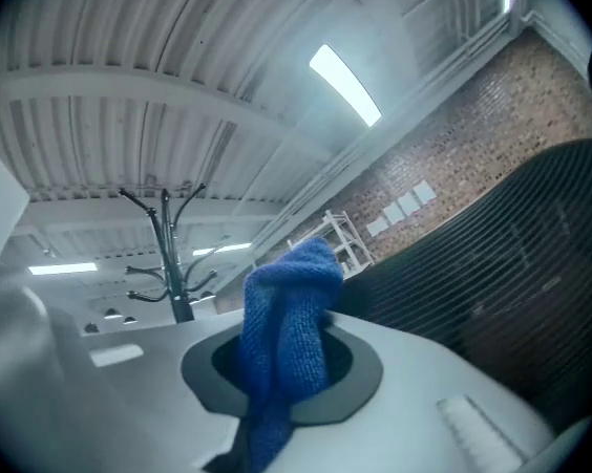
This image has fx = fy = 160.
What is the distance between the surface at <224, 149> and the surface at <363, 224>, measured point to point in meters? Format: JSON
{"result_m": 2.33}
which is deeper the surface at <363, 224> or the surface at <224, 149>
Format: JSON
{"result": "surface at <363, 224>"}
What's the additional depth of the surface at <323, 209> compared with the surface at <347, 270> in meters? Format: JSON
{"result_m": 0.60}
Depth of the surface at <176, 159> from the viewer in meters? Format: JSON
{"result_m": 1.42}
